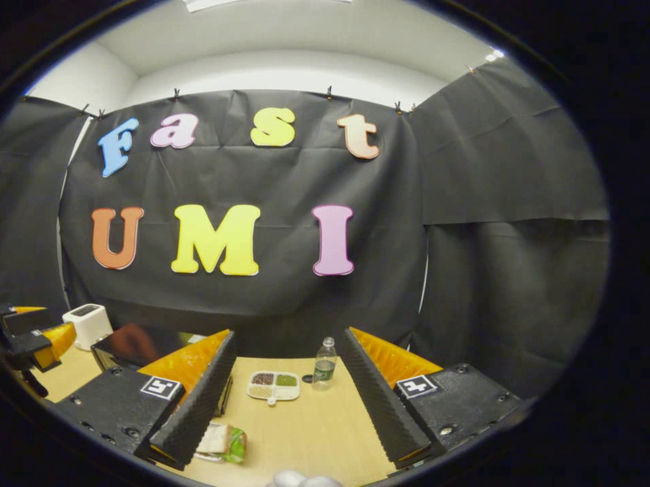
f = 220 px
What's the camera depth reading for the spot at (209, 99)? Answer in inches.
27.4
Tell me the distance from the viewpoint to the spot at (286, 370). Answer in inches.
24.1
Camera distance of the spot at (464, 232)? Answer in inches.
27.5
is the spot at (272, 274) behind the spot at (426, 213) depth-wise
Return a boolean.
false
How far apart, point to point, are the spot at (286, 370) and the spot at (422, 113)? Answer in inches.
54.1
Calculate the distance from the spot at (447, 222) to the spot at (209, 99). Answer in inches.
47.2
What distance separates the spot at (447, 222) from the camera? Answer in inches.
30.4
